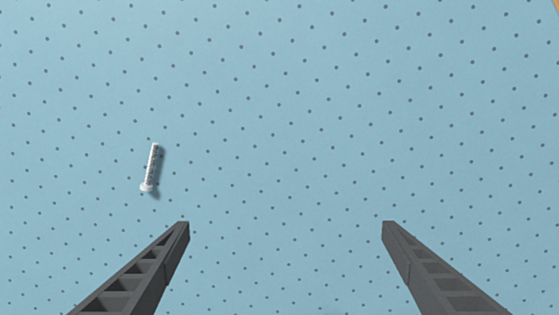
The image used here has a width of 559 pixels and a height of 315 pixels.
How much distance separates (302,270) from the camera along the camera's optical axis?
26.0 cm

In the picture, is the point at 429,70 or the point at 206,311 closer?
the point at 429,70

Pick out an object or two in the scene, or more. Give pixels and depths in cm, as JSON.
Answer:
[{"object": "bolt", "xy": [150, 169], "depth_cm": 24.0}]

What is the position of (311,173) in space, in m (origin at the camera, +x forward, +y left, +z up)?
(0.242, -0.020, -0.010)

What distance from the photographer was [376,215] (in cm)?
24.8

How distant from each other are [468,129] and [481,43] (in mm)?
49

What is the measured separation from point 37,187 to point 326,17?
0.693 ft

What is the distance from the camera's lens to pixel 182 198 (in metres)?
0.25

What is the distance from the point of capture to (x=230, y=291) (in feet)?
0.87

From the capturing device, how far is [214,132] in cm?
23.7

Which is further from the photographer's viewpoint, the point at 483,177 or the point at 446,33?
the point at 483,177

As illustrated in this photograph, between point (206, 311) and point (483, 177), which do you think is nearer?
point (483, 177)

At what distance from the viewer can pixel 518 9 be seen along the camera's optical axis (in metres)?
0.21

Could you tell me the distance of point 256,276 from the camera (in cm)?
26.2

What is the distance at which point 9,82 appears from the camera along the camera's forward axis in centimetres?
23.4

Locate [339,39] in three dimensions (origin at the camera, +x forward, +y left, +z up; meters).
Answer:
(0.220, -0.034, 0.067)

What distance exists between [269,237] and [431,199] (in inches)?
4.18

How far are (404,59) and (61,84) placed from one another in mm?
204
